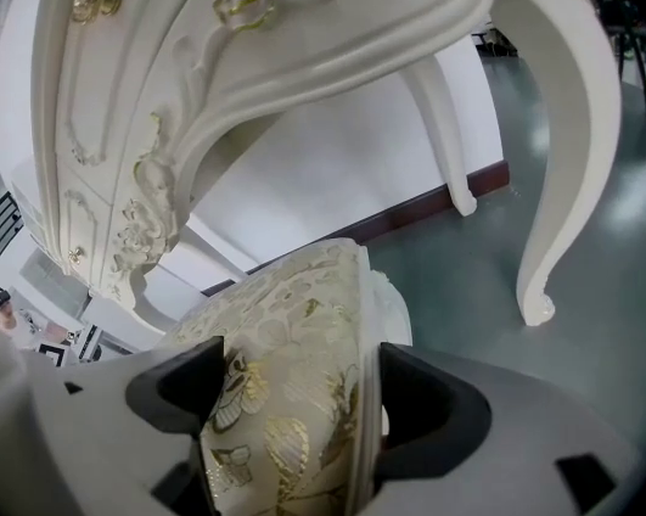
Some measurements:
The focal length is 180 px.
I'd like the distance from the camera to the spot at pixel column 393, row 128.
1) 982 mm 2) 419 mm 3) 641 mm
2
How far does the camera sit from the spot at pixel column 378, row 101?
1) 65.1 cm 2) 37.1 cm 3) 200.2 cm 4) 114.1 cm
2
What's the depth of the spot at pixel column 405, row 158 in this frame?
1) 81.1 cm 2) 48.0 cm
2
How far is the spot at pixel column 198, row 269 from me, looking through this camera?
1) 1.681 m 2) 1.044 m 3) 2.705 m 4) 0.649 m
2
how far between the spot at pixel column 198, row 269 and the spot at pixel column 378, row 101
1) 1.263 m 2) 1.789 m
1
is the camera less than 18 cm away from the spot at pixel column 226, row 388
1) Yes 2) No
1
